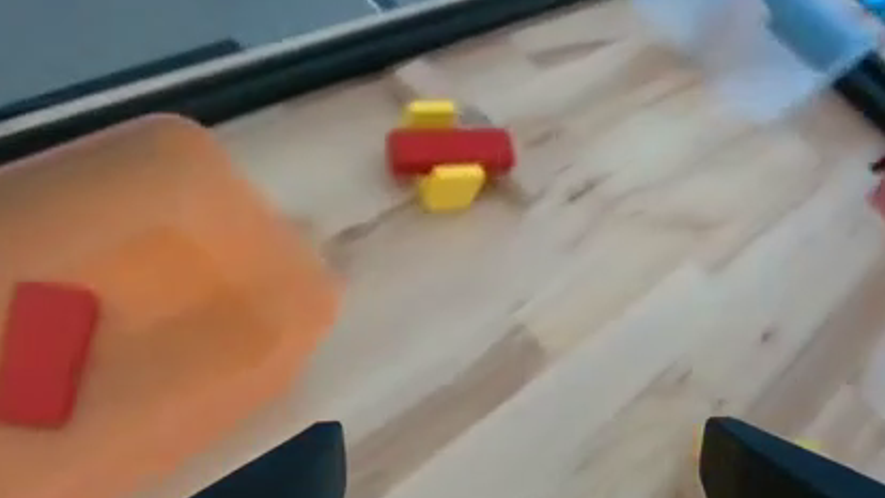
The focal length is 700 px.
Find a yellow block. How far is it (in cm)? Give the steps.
Pixel: (449, 187)
Edges: (420, 188), (479, 188)
Span in pixels = 479 - 420 = 59 px
Physical span ≈ 3.6 cm
Depth = focal length · physical span / span in pixels = 700 · 3.6 / 59 = 42.7 cm
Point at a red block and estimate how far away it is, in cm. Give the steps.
Pixel: (52, 310)
Edges: (30, 425), (58, 284)
Span in pixels = √((58 - 30)² + (425 - 284)²) = 144 px
Physical span ≈ 6.1 cm
Depth = focal length · physical span / span in pixels = 700 · 6.1 / 144 = 29.7 cm
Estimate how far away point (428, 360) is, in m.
0.369
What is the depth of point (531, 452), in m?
0.363
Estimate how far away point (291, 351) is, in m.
0.339
